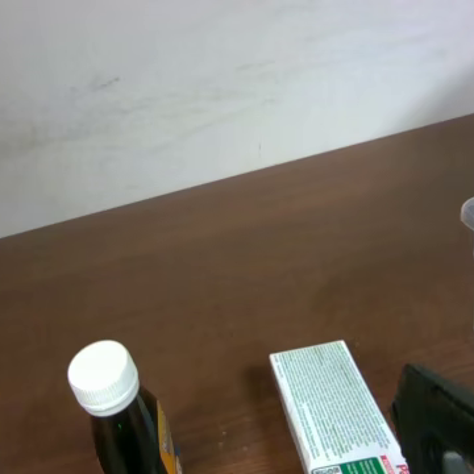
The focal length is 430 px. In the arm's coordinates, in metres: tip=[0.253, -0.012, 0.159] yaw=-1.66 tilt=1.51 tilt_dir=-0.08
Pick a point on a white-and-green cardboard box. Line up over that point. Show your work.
White-and-green cardboard box: pixel (344, 439)
Where the gripper would land: below the image
Gap right in the image ≈ 0.051 m
Gap up in the image ≈ 0.080 m
Image right, in the arm's axes = (cos(yaw), sin(yaw)) = (cos(-1.66), sin(-1.66)) = (-0.089, -0.996)
Image up, in the arm's axes = (-sin(yaw), cos(yaw)) = (0.996, -0.089)
Move = gap right * image right + gap up * image up = 0.051 * (-0.089, -0.996) + 0.080 * (0.996, -0.089) = (0.075, -0.058) m
Goal = tip + move = (0.253, -0.012) + (0.075, -0.058) = (0.328, -0.070) m
Distance to move = sqrt(0.075^2 + (-0.058)^2) = 0.095 m
Lined up already (within 0.02 m)? 0.095 >= 0.02, so no
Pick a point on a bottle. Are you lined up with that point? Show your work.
Bottle: pixel (131, 432)
Where the gripper would land: below the image
Gap right in the image ≈ -0.045 m
Gap up in the image ≈ 0.052 m
Image right, in the arm's axes = (cos(yaw), sin(yaw)) = (cos(-1.66), sin(-1.66)) = (-0.089, -0.996)
Image up, in the arm's axes = (-sin(yaw), cos(yaw)) = (0.996, -0.089)
Move = gap right * image right + gap up * image up = -0.045 * (-0.089, -0.996) + 0.052 * (0.996, -0.089) = (0.056, 0.040) m
Goal = tip + move = (0.253, -0.012) + (0.056, 0.040) = (0.309, 0.028) m
Distance to move = sqrt(0.056^2 + 0.040^2) = 0.069 m
Lined up (within 0.02 m)? 0.069 >= 0.02, so no
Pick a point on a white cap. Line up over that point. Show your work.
White cap: pixel (102, 369)
Where the gripper would land: below the image
Gap right in the image ≈ -0.047 m
Gap up in the image ≈ 0.059 m
Image right, in the arm's axes = (cos(yaw), sin(yaw)) = (cos(-1.66), sin(-1.66)) = (-0.089, -0.996)
Image up, in the arm's axes = (-sin(yaw), cos(yaw)) = (0.996, -0.089)
Move = gap right * image right + gap up * image up = -0.047 * (-0.089, -0.996) + 0.059 * (0.996, -0.089) = (0.063, 0.042) m
Goal = tip + move = (0.253, -0.012) + (0.063, 0.042) = (0.316, 0.030) m
Distance to move = sqrt(0.063^2 + 0.042^2) = 0.076 m
Lined up already (within 0.02 m)? 0.076 >= 0.02, so no
